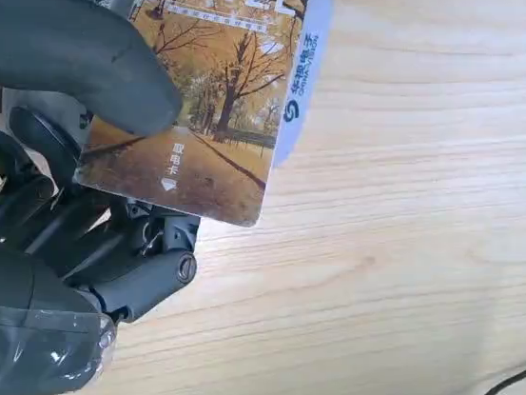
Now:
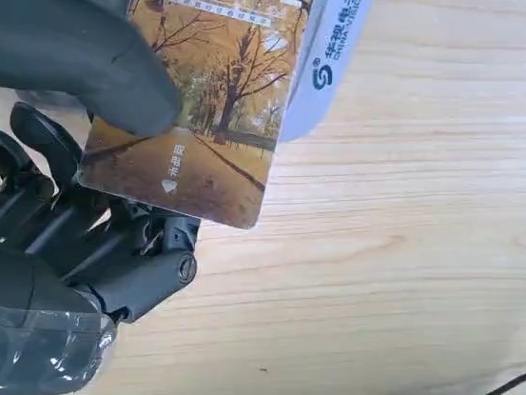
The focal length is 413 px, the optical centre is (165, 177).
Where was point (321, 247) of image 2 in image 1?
[301, 274]
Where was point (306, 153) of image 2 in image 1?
[281, 182]
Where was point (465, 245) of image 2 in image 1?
[427, 261]
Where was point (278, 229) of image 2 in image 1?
[259, 259]
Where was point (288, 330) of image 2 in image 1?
[276, 363]
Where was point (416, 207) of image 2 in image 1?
[381, 228]
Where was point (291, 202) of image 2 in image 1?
[270, 230]
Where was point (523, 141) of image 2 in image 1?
[463, 162]
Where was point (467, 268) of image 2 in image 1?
[432, 284]
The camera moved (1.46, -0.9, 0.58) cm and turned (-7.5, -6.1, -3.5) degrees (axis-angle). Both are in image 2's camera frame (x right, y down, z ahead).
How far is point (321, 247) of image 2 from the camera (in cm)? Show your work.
In image 1: (301, 274)
Lens distortion: small
Corrected for the turn = (301, 274) rotated by (7.5, 6.1, 3.5) degrees = (343, 231)
Shift in x = 343 − 321 = 22 px
Pixels from centre = 343 − 165 = 178 px
Depth = (focal length × move right − pixels from centre × move ahead) ÷ shift = (413 × 1.46 − 178 × 0.58) ÷ 22 = (602.98 − 103.24) ÷ 22 = 499.74 ÷ 22 = 22.7 cm
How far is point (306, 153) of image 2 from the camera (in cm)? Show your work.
In image 1: (281, 182)
Lens distortion: small
Corrected for the turn = (281, 182) rotated by (7.5, 6.1, 3.5) degrees = (332, 136)
Shift in x = 332 − 306 = 26 px
Pixels from centre = 332 − 165 = 167 px
Depth = (focal length × move right − pixels from centre × move ahead) ÷ shift = (413 × 1.46 − 167 × 0.58) ÷ 26 = (602.98 − 96.86) ÷ 26 = 506.12 ÷ 26 = 19.5 cm
